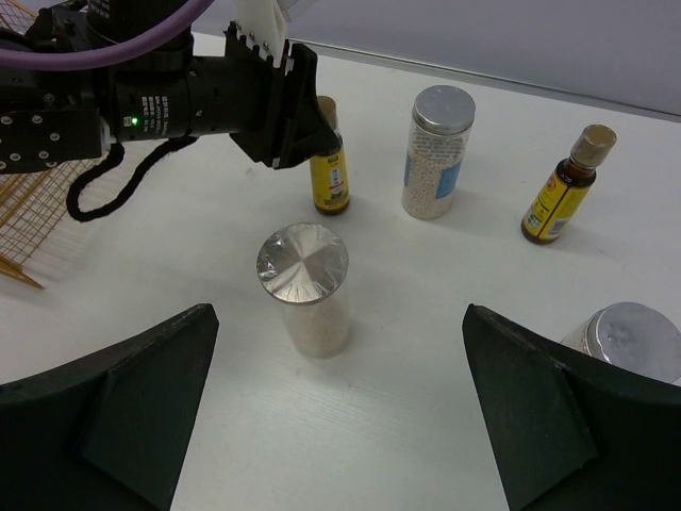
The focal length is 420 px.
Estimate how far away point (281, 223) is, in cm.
50.9
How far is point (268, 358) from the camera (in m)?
0.428
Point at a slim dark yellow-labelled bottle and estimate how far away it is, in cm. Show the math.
Location: (564, 192)
Endpoints: (552, 174), (585, 194)
Size in the image = sqrt((585 - 552)^2 + (194 - 174)^2) = 39 px
Real size: about 3.5 cm
Distance = focal length * real size / size in the image = 420 * 3.5 / 39 = 37.7 cm
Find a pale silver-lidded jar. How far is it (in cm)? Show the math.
Location: (303, 261)
Endpoints: (268, 291), (346, 290)
Size in the image = sqrt((346 - 268)^2 + (291 - 290)^2) = 78 px
Real size: about 5.8 cm
Distance = focal length * real size / size in the image = 420 * 5.8 / 78 = 31.2 cm
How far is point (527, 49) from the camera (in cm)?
58.6
